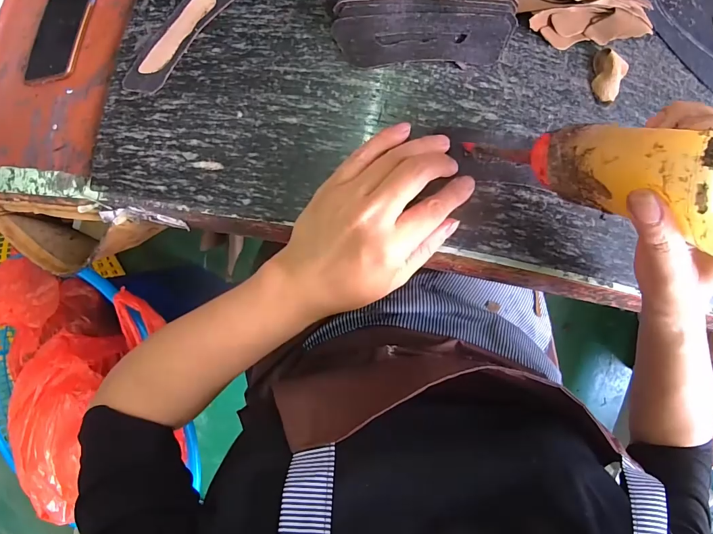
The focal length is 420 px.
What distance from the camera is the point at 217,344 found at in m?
0.27

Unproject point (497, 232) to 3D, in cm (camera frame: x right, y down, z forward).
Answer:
(10.1, -2.6, 28.6)

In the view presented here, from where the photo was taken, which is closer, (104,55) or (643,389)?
(643,389)

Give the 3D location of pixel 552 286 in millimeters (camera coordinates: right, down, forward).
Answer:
(163, 14, 321)

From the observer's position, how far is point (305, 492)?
186 millimetres

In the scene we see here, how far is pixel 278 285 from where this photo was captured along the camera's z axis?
0.27 meters

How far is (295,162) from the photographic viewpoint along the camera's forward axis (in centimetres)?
28.8

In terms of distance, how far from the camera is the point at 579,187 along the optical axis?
0.17 metres

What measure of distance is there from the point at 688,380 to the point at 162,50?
0.47 m

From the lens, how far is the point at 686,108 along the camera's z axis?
0.439 ft

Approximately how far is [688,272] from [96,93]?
17.76 inches

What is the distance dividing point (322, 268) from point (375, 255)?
37 mm

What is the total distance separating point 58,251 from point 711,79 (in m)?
0.70

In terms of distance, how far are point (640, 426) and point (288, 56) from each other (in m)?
0.42

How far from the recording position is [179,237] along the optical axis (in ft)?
3.65

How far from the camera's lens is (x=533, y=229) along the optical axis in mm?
285

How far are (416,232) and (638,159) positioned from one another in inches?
5.53

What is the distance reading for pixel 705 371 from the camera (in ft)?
0.73

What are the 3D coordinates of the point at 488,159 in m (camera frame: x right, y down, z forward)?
(0.092, -0.077, 0.278)
